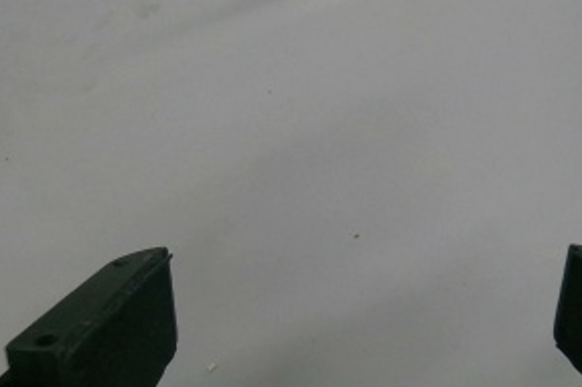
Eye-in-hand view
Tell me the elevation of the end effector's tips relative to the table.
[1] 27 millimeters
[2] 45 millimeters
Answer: 1
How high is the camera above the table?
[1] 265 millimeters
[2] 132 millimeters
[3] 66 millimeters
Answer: 2
